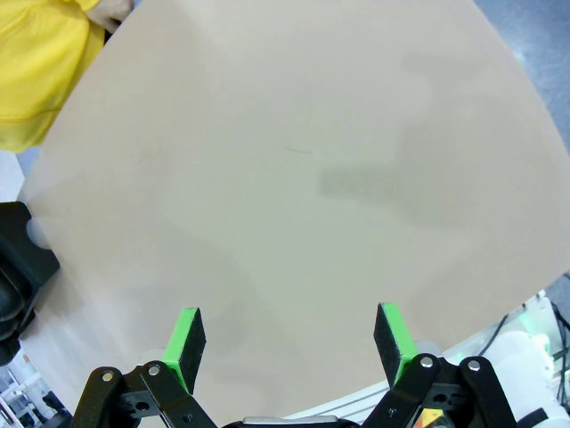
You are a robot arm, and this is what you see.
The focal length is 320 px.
which one closer to camera, pixel (433, 77) or pixel (211, 381)?
pixel (433, 77)

which one closer to camera, pixel (113, 37) or pixel (425, 113)?
pixel (425, 113)

which one closer to camera, pixel (171, 137) or pixel (354, 107)?
pixel (354, 107)

Work out how far pixel (305, 180) is from the camera's viewpoint. (in m) A rough figure will do. Number only.
0.34

